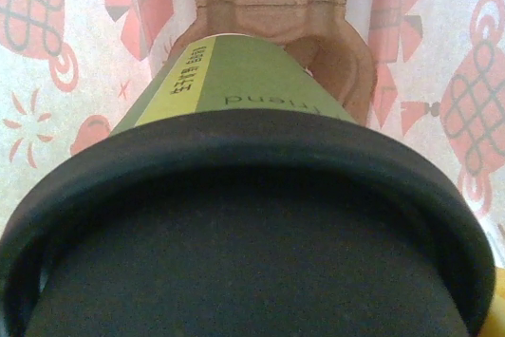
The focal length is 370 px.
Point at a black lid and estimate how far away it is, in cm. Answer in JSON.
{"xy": [238, 273], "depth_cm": 4.5}
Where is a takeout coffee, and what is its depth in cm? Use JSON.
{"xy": [243, 97], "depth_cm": 6.8}
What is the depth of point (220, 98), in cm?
6.8
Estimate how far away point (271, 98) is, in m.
0.069
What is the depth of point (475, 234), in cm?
5.9
